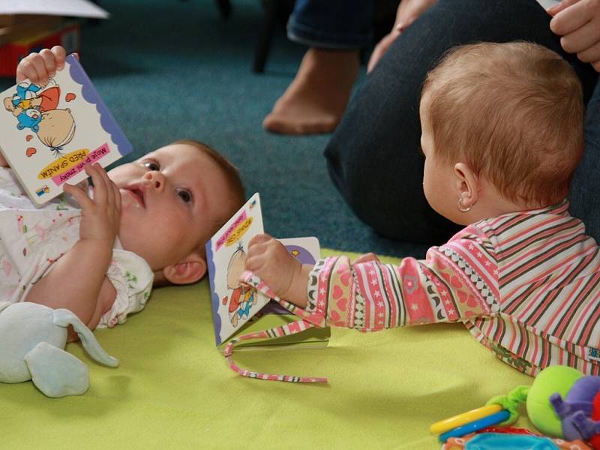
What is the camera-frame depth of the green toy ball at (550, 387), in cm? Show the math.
Opposite edges: (562, 365), (539, 431)
Actual size parallel to the image plane ≈ 6.6 cm
Apparent size = √((562 − 539)² + (431 − 365)²) = 70 px
Focal length ≈ 1720 px
Depth = focal length × actual size / apparent size = 1720 × 6.6 / 70 = 162.2 cm
